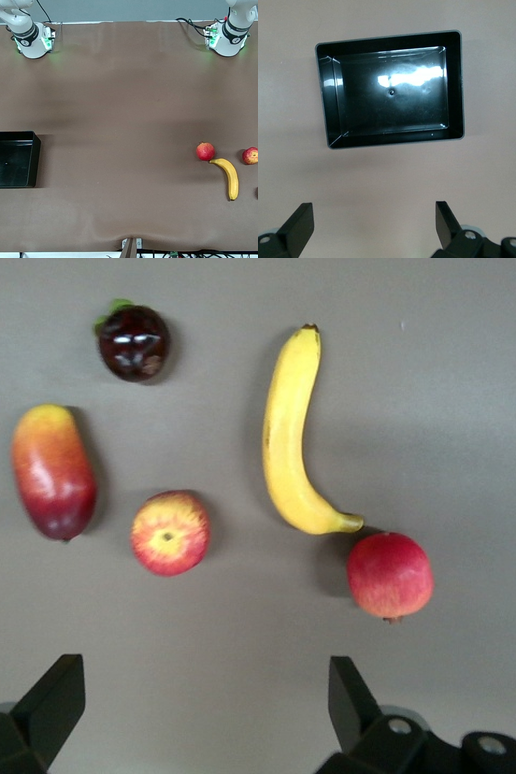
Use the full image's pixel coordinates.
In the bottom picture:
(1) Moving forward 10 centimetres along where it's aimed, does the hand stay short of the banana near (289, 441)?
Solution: Yes
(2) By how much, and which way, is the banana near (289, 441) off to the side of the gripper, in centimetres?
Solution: right: 5.9
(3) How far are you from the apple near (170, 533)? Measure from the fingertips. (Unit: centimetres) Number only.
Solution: 20.1
